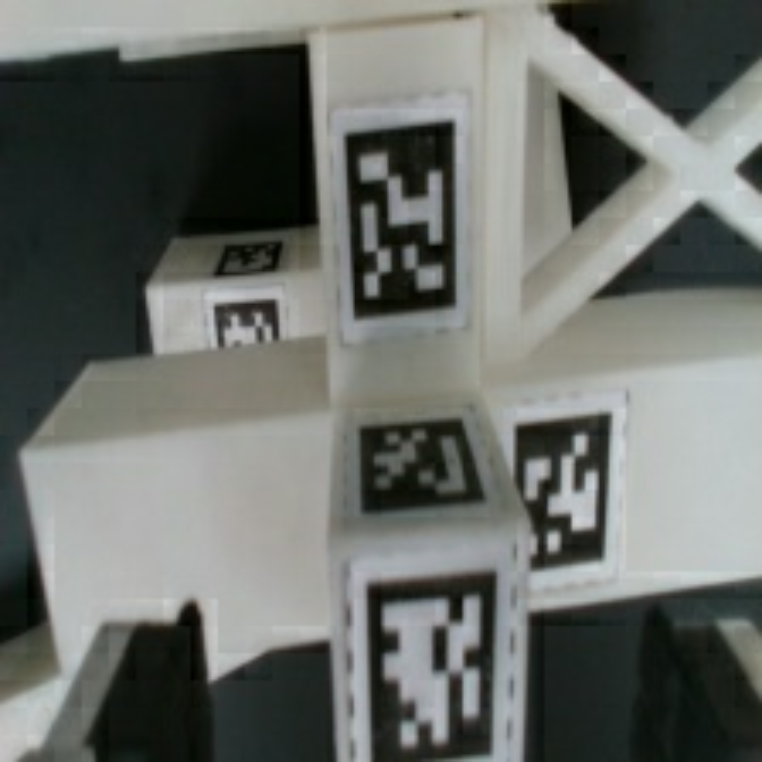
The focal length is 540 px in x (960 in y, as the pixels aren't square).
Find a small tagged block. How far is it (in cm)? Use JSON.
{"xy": [430, 528], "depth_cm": 8.2}
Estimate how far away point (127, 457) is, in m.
0.11
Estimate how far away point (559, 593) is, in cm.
11.8
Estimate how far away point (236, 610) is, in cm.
11.5
